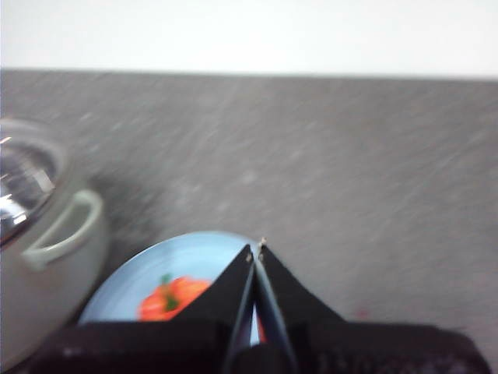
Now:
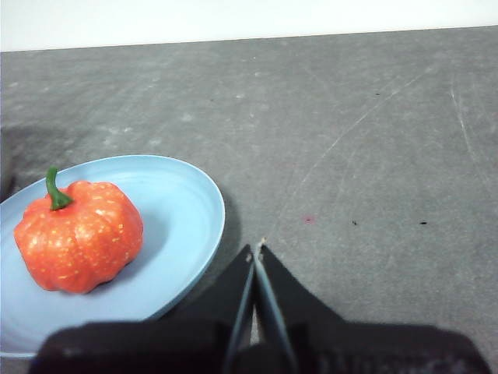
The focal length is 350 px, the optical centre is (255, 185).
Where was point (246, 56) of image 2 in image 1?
[299, 99]
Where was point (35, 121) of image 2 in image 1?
[113, 167]
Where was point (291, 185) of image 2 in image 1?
[348, 272]
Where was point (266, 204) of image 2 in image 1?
[327, 292]
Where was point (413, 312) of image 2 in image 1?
out of view
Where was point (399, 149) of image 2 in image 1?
[447, 241]
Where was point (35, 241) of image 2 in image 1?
hidden
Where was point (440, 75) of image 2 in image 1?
[490, 147]
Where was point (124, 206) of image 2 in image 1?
hidden
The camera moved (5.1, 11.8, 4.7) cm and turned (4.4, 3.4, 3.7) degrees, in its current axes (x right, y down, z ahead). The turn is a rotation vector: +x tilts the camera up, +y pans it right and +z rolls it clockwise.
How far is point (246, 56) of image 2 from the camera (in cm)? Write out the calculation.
Same point in image 1: (299, 99)
Lens distortion: small
Without the rotation = (299, 99) rotated by (-4.4, -3.4, -3.7) degrees = (273, 125)
Shift in y = 125 − 56 = 69 px
Pixels from centre = 125 − 185 = -60 px
Depth = (focal length × move down − pixels from centre × move ahead) ÷ shift = (350 × 11.8 − (-60) × 4.7) ÷ 69 = (4130 − (-282)) ÷ 69 = 4412 ÷ 69 = 63.9 cm
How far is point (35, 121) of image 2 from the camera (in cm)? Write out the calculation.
Same point in image 1: (113, 167)
Lens distortion: small
Without the rotation = (113, 167) rotated by (-4.4, -3.4, -3.7) degrees = (88, 204)
Shift in y = 204 − 121 = 83 px
Pixels from centre = 204 − 185 = 19 px
Depth = (focal length × move down − pixels from centre × move ahead) ÷ shift = (350 × 11.8 − 19 × 4.7) ÷ 83 = (4130 − 89.3) ÷ 83 = 4040.7 ÷ 83 = 48.7 cm
